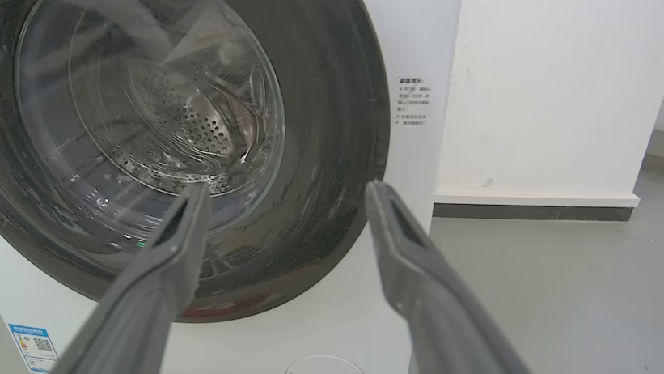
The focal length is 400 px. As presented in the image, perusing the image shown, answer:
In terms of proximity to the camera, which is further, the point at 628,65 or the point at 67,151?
the point at 628,65

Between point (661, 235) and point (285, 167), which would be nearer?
point (285, 167)

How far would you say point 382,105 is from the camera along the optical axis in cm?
34.7

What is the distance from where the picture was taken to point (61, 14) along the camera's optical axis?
37.2 centimetres

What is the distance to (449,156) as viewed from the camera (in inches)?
41.52

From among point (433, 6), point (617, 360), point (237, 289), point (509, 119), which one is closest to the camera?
point (433, 6)

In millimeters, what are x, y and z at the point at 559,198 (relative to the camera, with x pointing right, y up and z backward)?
(583, -29, -1111)

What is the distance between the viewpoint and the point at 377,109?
0.348 m

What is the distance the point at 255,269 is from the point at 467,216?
83.3 cm

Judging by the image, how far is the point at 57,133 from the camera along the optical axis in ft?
1.448

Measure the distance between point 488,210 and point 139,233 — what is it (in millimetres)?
928

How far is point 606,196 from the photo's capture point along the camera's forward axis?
1106 mm

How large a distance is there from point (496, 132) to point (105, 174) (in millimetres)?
891

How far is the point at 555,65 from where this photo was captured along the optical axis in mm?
952

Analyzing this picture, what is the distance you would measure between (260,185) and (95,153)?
22.5 cm

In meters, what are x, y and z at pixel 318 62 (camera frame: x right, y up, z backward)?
(-0.013, 0.108, -0.345)

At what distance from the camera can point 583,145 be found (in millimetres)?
1041

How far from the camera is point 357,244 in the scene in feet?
1.555

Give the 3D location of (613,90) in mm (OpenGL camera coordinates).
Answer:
(640, 223, -978)

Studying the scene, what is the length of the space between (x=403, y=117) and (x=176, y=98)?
0.841ft

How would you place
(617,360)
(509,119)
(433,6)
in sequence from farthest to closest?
(509,119)
(617,360)
(433,6)

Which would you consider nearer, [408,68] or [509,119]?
[408,68]

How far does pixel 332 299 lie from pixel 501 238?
69.5 cm
